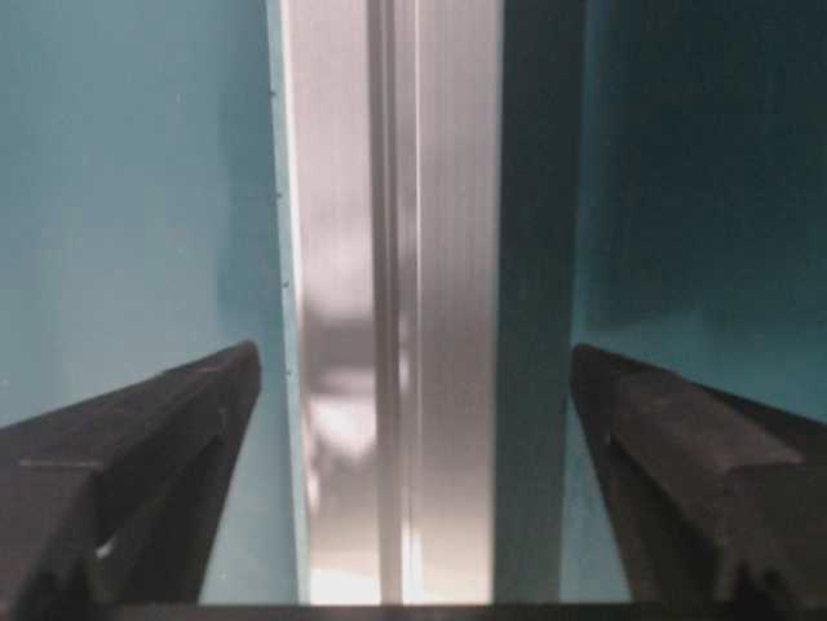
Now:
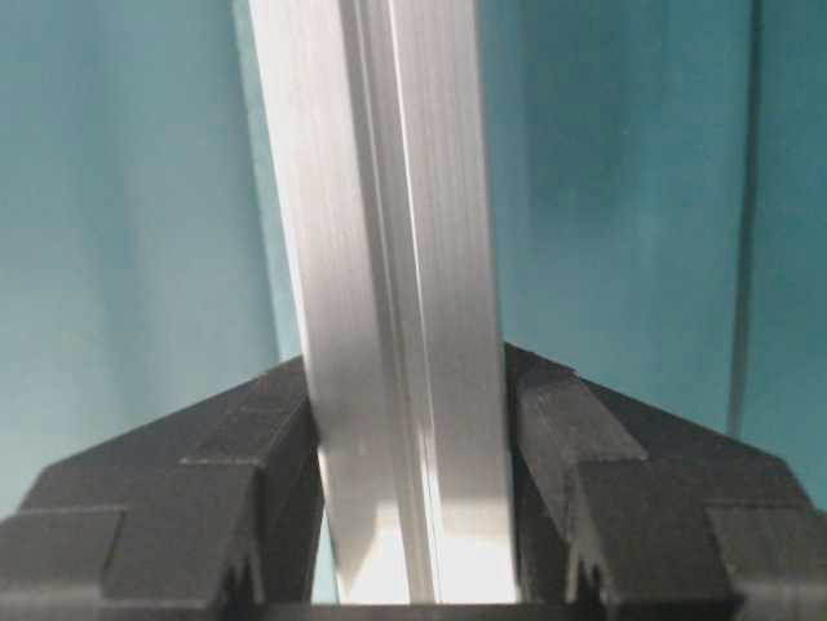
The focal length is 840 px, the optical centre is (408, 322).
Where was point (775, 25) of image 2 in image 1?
out of view
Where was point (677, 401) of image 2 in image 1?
out of view
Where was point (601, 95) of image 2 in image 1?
out of view
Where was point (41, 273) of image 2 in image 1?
out of view
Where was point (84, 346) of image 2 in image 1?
out of view
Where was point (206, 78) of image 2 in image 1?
[208, 143]
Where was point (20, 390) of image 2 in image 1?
out of view
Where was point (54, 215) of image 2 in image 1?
out of view
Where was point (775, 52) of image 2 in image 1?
out of view
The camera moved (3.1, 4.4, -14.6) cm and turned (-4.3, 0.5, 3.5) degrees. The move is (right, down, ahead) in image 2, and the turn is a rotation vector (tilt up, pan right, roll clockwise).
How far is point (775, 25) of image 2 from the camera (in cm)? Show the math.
Match in image 1: out of view, so can't triangulate
Estimated depth ≈ 30.7 cm
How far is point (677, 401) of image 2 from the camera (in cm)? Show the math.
Match in image 1: out of view, so can't triangulate
Estimated depth ≈ 36.3 cm
